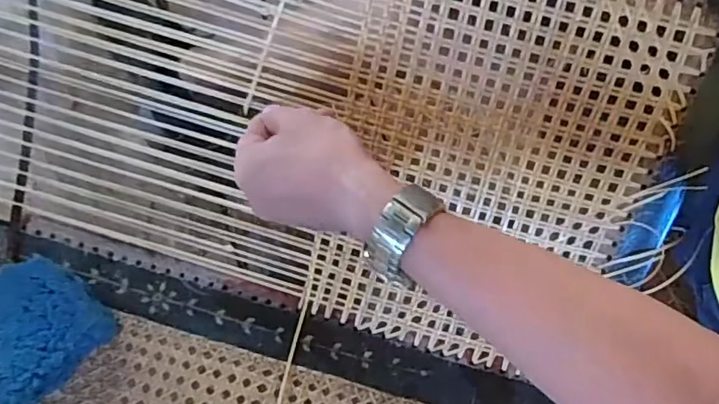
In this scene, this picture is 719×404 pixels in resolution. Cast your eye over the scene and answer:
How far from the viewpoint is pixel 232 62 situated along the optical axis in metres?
0.440

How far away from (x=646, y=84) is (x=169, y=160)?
37.0 centimetres

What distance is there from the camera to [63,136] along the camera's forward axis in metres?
0.489

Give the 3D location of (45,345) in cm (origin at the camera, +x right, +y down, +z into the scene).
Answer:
(-22.4, 10.4, 42.2)

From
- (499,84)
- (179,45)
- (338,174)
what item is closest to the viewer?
(338,174)

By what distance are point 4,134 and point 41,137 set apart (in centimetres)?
3.1

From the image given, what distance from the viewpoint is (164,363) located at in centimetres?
46.3

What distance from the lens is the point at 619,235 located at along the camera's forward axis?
1.371 ft

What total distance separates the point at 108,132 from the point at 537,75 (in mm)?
342

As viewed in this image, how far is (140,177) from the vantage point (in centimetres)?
48.1

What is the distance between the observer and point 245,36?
43.1cm

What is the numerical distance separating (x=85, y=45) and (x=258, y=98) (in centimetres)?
14.1

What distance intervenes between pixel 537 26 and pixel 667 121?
0.114m

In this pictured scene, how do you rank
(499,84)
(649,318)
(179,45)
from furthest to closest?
(179,45) → (499,84) → (649,318)

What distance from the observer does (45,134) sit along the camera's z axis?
0.492 m

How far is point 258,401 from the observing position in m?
0.450

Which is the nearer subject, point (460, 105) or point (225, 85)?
point (460, 105)

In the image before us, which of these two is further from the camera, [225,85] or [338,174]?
[225,85]

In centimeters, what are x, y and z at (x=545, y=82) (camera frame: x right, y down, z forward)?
(13.3, -8.5, 38.9)

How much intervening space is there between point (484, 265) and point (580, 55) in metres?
0.180

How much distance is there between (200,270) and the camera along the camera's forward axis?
47.8cm

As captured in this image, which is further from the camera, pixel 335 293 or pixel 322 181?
pixel 335 293

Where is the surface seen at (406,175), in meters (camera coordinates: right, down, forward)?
(0.038, -0.021, 0.432)
